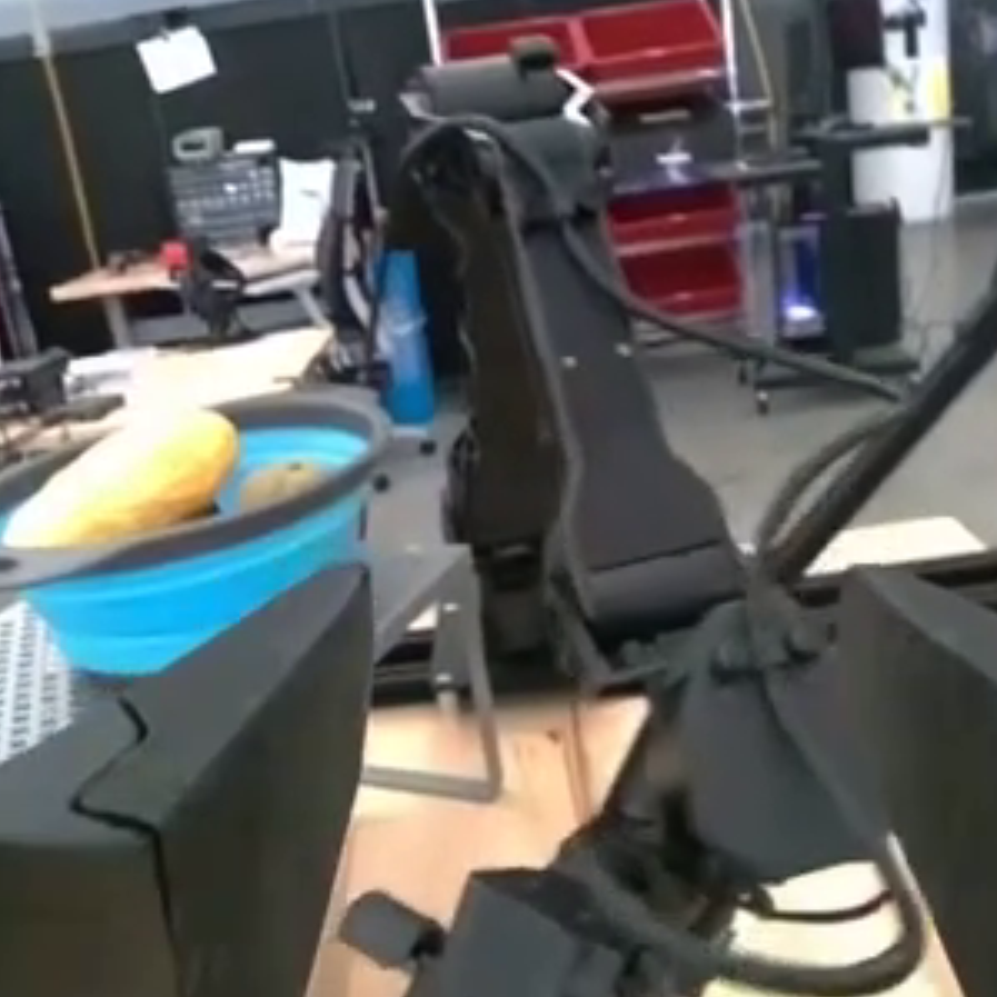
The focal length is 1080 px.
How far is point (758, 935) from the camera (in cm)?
48.8
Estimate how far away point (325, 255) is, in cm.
358.8
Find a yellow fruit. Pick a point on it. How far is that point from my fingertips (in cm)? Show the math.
Where the fingertips would meet: pixel (616, 621), depth ≈ 11.0 cm
Yellow fruit: pixel (141, 485), depth ≈ 46.7 cm
Ahead = object depth - fingertip depth = 46.7 - 11.0 = 35.7 cm
Right of the fingertips ≈ -17.2 cm
Down from the fingertips ≈ 0.4 cm
Total distance = √(ahead² + right² + down²) = √(35.7² + (-17.2)² + 0.4²) = 39.6 cm
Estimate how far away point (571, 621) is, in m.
0.394
